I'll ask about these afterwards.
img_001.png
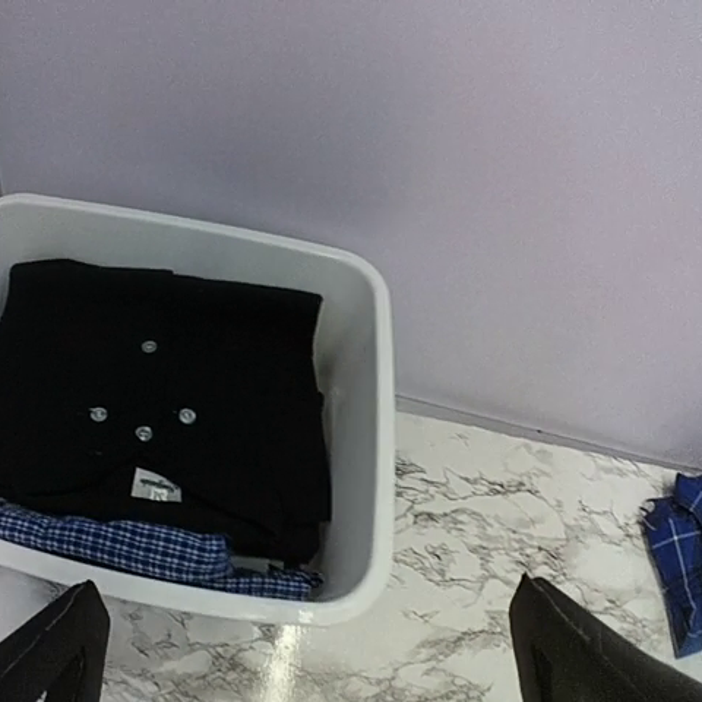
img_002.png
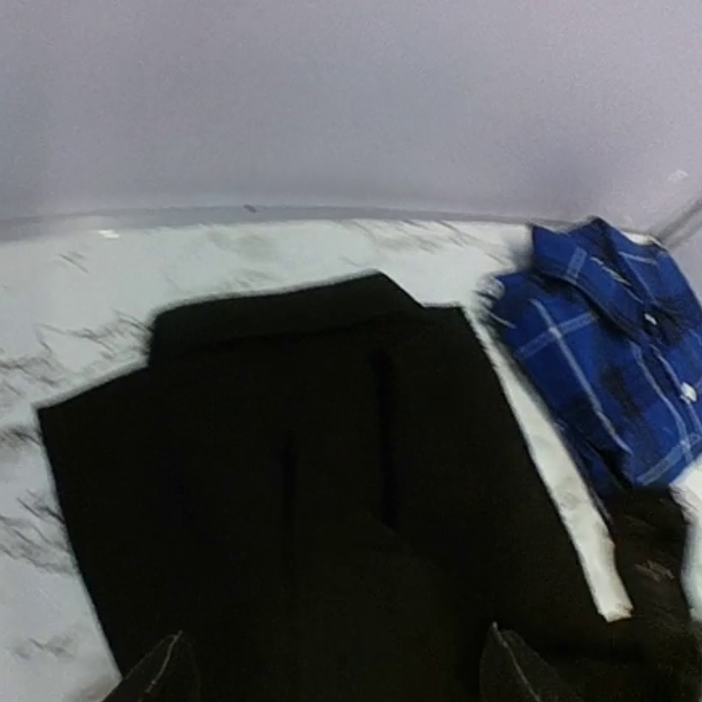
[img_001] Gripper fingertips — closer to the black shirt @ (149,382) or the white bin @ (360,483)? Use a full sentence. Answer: From the fingertips, the nearer of the black shirt @ (149,382) and the white bin @ (360,483) is the white bin.
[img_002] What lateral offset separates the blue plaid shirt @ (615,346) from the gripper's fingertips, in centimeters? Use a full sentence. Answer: To be in line with the blue plaid shirt @ (615,346), the fingertips should slide 21.0 cm to the right.
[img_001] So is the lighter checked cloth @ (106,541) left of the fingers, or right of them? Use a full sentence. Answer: Relative to the end effector, the lighter checked cloth @ (106,541) falls on the left.
